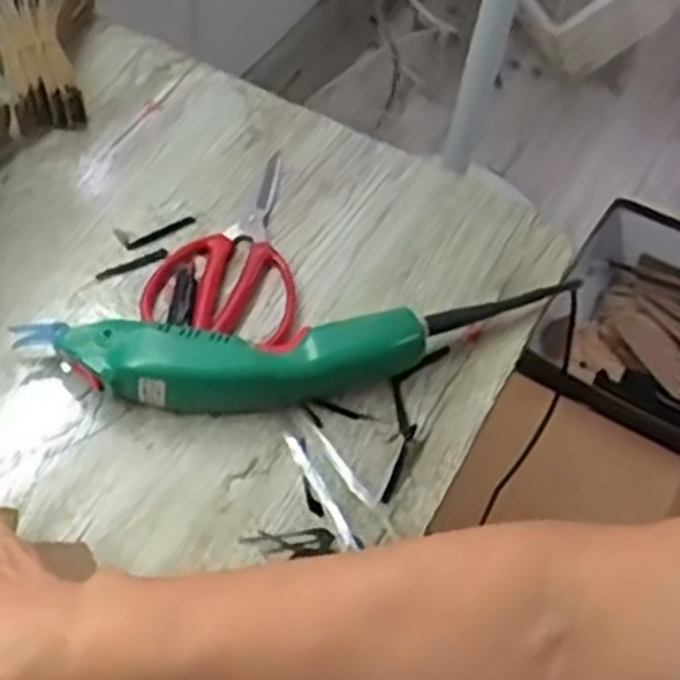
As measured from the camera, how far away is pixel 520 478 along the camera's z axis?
1.154m

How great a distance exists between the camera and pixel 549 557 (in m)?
0.366

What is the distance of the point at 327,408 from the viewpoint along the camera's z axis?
58.3cm

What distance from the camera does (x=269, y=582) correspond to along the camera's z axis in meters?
0.391

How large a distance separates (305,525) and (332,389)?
9.5cm

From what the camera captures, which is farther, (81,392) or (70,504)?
(81,392)

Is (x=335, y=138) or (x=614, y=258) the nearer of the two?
(x=335, y=138)

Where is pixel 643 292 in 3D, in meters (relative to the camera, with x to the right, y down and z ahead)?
(0.428, -0.067, 1.345)

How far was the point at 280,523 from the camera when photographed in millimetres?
531

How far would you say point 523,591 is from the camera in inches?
14.29

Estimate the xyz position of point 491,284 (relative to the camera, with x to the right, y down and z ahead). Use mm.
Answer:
(108, -40, 675)

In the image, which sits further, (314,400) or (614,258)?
(614,258)

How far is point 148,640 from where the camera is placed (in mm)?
381

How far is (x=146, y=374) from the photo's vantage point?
0.543 metres

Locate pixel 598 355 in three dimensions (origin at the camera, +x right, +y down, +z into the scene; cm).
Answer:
(33.8, 2.0, 124.7)

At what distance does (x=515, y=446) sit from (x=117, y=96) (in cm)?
66.5

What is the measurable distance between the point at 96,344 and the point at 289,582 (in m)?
0.229

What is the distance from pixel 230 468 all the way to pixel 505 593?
0.740ft

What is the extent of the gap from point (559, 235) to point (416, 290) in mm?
115

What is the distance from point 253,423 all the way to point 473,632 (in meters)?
0.236

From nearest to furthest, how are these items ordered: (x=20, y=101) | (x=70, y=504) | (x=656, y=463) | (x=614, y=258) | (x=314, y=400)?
(x=70, y=504) < (x=314, y=400) < (x=20, y=101) < (x=656, y=463) < (x=614, y=258)

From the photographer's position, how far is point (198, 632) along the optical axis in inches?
15.06

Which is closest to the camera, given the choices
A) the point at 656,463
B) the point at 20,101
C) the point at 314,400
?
the point at 314,400
